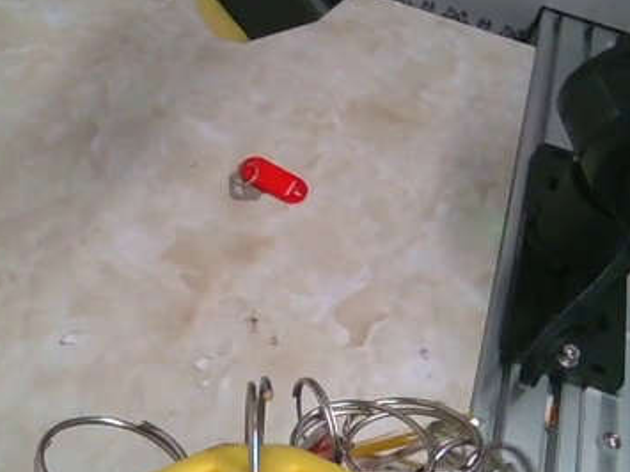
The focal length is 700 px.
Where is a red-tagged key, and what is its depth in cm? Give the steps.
Location: (258, 173)
Endpoints: (242, 165), (306, 197)
Size in the image = sqrt((306 - 242)**2 + (197 - 165)**2) = 72 px
Physical size ~ 4.8 cm
Distance = focal length * physical size / size in the image = 700 * 4.8 / 72 = 46.7 cm
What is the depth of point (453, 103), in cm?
55.6
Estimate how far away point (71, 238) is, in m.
0.422
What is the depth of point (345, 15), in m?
0.619
